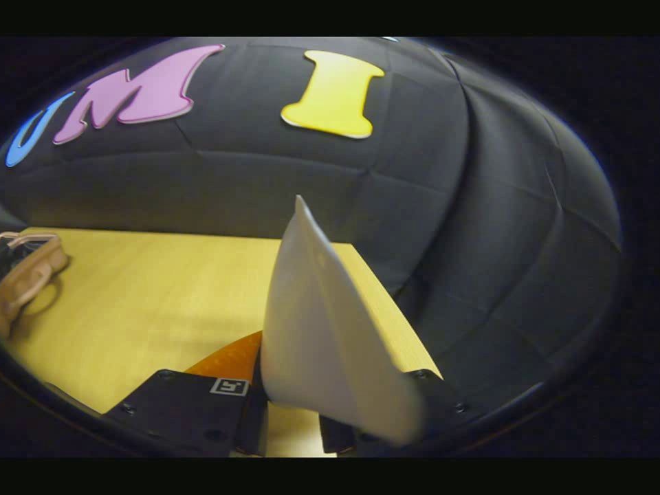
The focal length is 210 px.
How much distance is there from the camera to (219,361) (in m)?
0.08

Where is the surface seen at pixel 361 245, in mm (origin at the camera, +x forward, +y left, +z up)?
(484, -73, 7)

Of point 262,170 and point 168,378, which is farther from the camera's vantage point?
point 262,170

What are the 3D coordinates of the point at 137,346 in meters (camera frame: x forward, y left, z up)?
(0.098, 0.165, -0.098)

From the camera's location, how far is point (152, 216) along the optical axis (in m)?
0.30

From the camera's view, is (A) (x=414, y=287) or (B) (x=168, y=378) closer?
(B) (x=168, y=378)

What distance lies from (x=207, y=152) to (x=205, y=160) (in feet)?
0.06

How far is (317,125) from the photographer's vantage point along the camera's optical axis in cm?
29.1

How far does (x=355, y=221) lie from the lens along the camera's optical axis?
1.431 ft

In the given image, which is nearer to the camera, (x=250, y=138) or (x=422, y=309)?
(x=250, y=138)

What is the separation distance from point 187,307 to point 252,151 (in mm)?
284

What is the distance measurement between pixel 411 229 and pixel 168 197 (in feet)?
1.77

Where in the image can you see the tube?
[325,329]

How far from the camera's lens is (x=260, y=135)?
0.28 m

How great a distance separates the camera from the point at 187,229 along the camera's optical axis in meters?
0.35

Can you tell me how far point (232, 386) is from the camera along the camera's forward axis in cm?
5.4

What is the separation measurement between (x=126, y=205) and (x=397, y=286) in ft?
2.53

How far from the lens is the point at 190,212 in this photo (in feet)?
1.07
